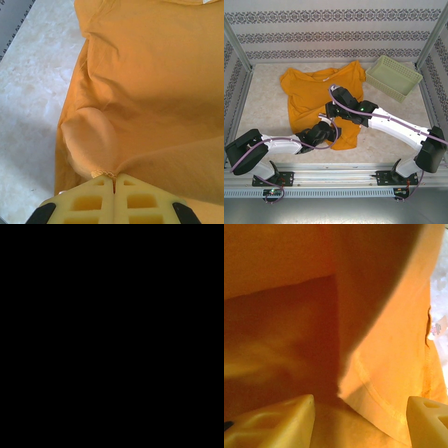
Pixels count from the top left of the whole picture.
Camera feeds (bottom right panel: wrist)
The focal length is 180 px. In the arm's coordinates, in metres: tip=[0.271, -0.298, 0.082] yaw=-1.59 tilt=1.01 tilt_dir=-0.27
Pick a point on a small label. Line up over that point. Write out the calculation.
Small label: pixel (438, 327)
Where the gripper would land: (331, 416)
Offset right in the image ≈ 0.132 m
Offset up in the image ≈ 0.112 m
Image right, in the arm's axes = (cos(yaw), sin(yaw)) = (cos(-1.59), sin(-1.59)) = (-0.019, -1.000)
Image up, in the arm's axes = (-sin(yaw), cos(yaw)) = (1.000, -0.019)
Move = offset right × image right + offset up × image up = 0.132 × (-0.019, -1.000) + 0.112 × (1.000, -0.019) = (0.109, -0.134) m
New position = tip + move = (0.271, -0.298) + (0.109, -0.134) = (0.380, -0.432) m
Distance to move = √(0.109² + (-0.134)²) = 0.173 m
Lined up already (within 0.02 m)? 0.173 ≥ 0.02, so no
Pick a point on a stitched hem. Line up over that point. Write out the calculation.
Stitched hem: pixel (372, 392)
Where the gripper would land: (331, 416)
Offset right in the image ≈ 0.034 m
Offset up in the image ≈ 0.021 m
Image right, in the arm's axes = (cos(yaw), sin(yaw)) = (cos(-1.59), sin(-1.59)) = (-0.019, -1.000)
Image up, in the arm's axes = (-sin(yaw), cos(yaw)) = (1.000, -0.019)
Move = offset right × image right + offset up × image up = 0.034 × (-0.019, -1.000) + 0.021 × (1.000, -0.019) = (0.020, -0.034) m
New position = tip + move = (0.271, -0.298) + (0.020, -0.034) = (0.291, -0.332) m
Distance to move = √(0.020² + (-0.034)²) = 0.039 m
Lined up already (within 0.02 m)? 0.039 ≥ 0.02, so no
